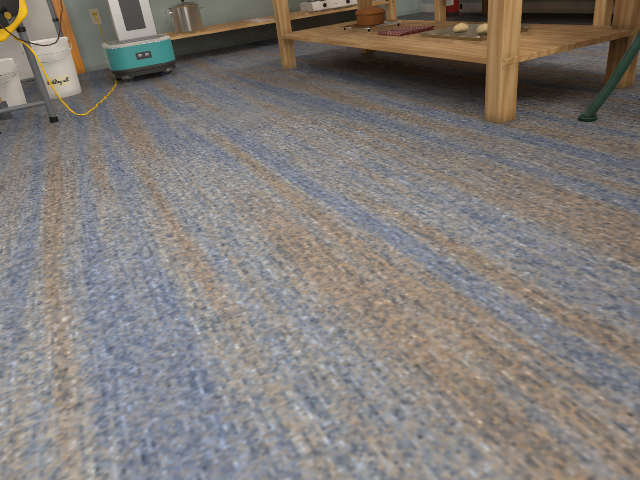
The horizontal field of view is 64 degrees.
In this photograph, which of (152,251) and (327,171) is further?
(327,171)

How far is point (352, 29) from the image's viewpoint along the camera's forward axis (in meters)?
2.796

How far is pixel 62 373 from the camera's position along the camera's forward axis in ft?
2.572

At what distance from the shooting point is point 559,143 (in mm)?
1410

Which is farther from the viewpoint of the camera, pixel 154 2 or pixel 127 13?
pixel 154 2

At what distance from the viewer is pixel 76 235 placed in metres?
1.248

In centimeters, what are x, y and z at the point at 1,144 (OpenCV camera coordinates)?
(-139.7, -41.9, 222.6)

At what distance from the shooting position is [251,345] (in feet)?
2.589

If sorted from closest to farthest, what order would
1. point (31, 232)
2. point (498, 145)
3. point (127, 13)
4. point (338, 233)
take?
point (338, 233), point (31, 232), point (498, 145), point (127, 13)

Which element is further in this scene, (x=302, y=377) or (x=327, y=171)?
(x=327, y=171)

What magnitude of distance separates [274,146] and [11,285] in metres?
0.912

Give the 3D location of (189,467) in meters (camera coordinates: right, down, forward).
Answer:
(-0.155, 0.269, 0.601)

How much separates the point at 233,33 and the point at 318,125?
3.202 metres

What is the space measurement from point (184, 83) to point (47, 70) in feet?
2.730

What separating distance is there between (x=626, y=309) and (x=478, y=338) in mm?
231

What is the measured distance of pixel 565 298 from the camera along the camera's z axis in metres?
0.799

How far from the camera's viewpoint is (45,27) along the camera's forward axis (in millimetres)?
3985

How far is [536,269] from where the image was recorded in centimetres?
87.9

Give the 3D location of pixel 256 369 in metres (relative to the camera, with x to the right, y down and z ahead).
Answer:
(-0.092, 0.188, 0.739)

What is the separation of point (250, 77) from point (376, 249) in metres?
2.281

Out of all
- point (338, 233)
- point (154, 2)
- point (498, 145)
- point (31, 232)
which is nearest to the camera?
point (338, 233)

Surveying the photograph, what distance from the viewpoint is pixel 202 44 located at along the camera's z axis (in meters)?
4.539

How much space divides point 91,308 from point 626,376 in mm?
866
